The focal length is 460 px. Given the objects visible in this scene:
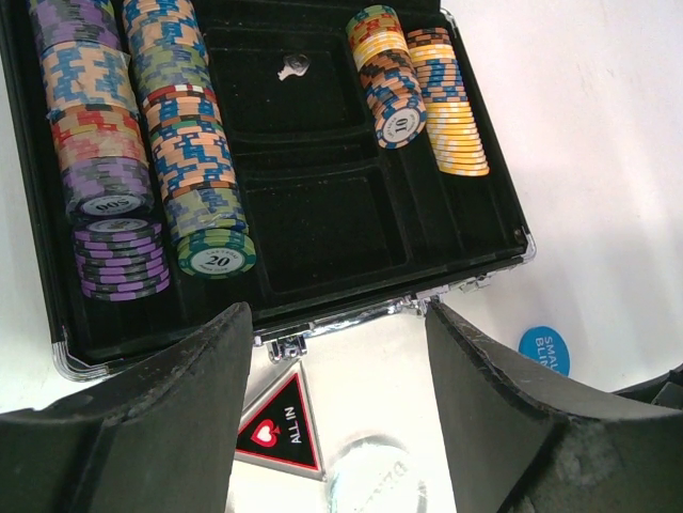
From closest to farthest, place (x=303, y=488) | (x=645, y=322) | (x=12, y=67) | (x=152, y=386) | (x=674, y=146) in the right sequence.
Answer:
1. (x=152, y=386)
2. (x=12, y=67)
3. (x=303, y=488)
4. (x=645, y=322)
5. (x=674, y=146)

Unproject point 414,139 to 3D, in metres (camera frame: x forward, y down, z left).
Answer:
(0.334, -0.085, -0.053)

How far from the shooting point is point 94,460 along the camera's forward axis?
0.180 ft

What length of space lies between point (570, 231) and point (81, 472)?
0.430 metres

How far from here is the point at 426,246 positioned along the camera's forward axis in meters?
0.310

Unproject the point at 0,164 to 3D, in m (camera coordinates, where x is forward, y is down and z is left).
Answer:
(0.235, -0.048, 0.176)

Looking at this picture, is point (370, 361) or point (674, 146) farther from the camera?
point (674, 146)

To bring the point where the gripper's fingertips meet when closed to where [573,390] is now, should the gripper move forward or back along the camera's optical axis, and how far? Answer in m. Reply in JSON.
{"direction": "back", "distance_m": 0.072}

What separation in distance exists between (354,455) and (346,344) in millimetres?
66

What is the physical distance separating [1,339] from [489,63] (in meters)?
0.419

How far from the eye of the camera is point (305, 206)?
0.294 m

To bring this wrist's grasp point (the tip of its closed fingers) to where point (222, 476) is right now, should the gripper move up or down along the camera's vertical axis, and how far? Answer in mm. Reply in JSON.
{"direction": "down", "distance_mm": 35}

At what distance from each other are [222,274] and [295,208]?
67mm

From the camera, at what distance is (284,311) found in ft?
0.777

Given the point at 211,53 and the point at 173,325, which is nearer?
the point at 173,325

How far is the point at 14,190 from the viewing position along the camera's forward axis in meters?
0.235

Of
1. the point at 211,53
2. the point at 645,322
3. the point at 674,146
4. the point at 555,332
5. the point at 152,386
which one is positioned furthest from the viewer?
the point at 674,146

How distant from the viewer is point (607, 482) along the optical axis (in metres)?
0.053

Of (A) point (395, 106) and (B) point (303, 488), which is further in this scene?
(A) point (395, 106)

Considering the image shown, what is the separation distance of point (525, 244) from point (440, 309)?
0.722ft

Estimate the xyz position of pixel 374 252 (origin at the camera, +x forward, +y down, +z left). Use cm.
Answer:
(30.7, -0.3, -2.2)

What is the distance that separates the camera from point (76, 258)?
0.690 ft

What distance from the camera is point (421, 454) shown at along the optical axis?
29.6 centimetres

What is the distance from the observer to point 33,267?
231mm

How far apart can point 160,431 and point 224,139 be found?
197mm

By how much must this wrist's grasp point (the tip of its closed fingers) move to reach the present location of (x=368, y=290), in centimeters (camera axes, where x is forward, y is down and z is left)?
(11.2, 0.1, -1.6)

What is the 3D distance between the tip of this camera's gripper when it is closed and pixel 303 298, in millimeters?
104
